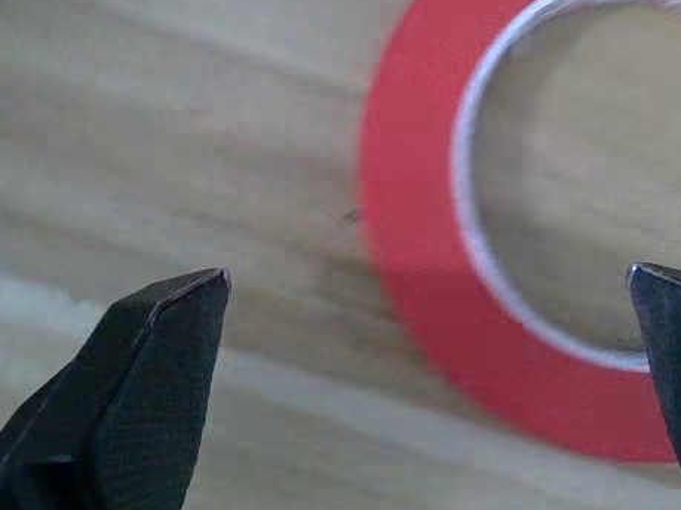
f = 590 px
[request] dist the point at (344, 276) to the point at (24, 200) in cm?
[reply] 7.1 cm.
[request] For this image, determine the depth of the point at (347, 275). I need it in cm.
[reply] 12.8 cm.
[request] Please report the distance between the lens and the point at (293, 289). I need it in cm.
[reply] 12.8 cm.
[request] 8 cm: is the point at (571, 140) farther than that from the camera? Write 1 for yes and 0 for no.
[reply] 1
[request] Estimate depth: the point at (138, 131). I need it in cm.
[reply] 12.8 cm.
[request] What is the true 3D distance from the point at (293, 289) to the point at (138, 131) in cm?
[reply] 4.8 cm.
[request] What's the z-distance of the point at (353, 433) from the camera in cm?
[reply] 12.7 cm.
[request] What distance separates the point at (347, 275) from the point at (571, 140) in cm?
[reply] 5.9 cm.
